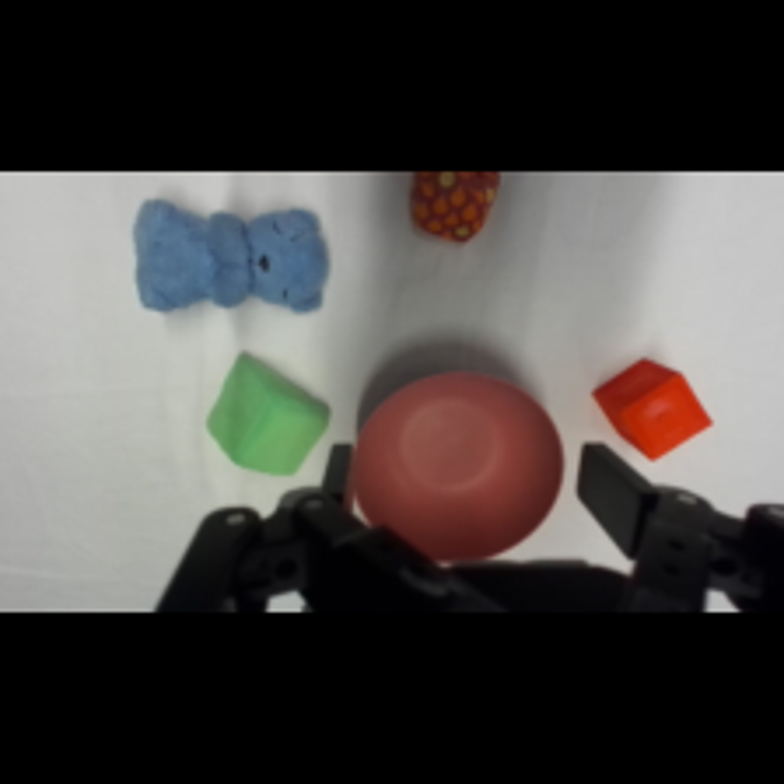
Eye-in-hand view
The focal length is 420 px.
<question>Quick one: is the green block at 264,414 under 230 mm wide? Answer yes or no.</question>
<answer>yes</answer>
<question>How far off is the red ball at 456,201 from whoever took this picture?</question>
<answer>around 302 mm</answer>
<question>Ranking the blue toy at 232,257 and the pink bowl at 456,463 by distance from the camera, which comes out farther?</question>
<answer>the pink bowl</answer>
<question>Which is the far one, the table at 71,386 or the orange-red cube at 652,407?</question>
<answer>the table</answer>
